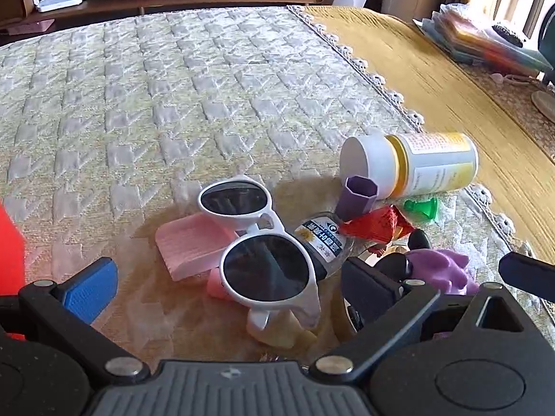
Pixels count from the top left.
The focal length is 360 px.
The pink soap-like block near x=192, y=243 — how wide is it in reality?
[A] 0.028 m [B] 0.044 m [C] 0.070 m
B
